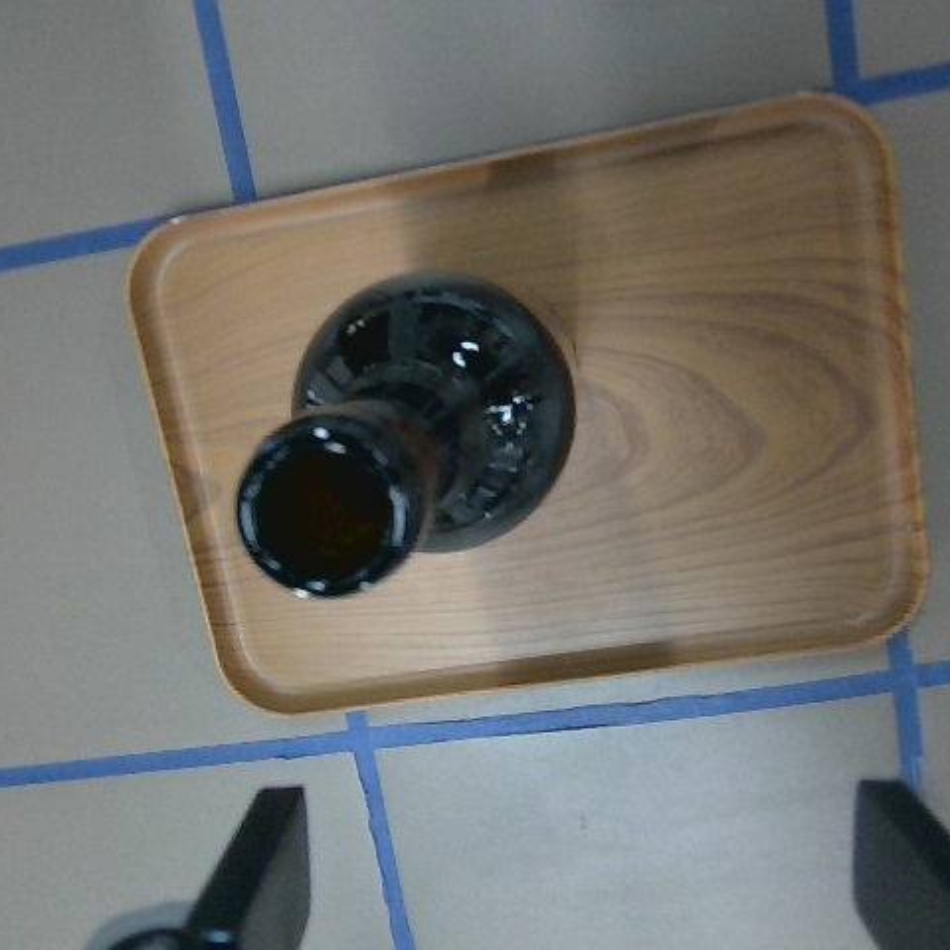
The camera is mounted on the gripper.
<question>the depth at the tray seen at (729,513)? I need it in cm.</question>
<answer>Roughly 38.4 centimeters.</answer>
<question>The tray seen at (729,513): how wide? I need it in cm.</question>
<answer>Roughly 31.1 centimeters.</answer>
